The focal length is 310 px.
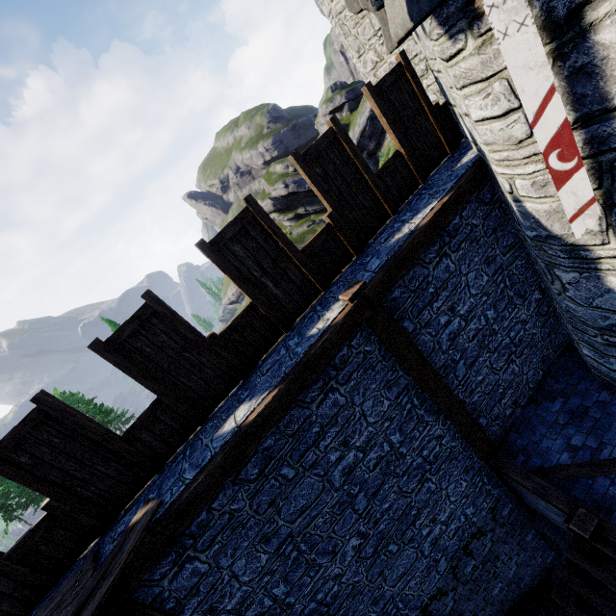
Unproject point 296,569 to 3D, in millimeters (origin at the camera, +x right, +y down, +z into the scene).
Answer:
(-178, 4206, 4957)

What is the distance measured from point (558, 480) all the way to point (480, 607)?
428 centimetres

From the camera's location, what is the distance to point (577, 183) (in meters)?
3.37

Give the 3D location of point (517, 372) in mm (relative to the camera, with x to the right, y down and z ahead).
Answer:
(4463, 1385, 6566)

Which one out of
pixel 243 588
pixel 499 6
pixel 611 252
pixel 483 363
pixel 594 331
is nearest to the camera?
pixel 499 6

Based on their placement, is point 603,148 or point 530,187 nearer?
point 603,148

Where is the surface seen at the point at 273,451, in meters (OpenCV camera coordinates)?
(-0.50, 2.10, 4.50)

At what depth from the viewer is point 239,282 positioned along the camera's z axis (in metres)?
4.89

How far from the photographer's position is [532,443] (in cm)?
624

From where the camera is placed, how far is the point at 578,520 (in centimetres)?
492

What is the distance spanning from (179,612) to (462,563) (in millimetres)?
5861

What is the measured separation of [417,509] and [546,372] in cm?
424

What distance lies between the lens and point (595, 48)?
2713 mm

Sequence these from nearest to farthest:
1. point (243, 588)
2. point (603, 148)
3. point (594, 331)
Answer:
point (603, 148), point (243, 588), point (594, 331)

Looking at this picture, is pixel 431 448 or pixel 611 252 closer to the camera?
pixel 611 252

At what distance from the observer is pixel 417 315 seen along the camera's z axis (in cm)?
523

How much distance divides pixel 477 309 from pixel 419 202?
229 cm

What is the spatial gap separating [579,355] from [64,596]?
32.5 feet

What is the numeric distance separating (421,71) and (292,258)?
6.74 m

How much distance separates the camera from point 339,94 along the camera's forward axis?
50781mm

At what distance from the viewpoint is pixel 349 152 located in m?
5.39

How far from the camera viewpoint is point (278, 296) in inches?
207

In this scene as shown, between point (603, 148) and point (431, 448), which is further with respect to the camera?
point (431, 448)
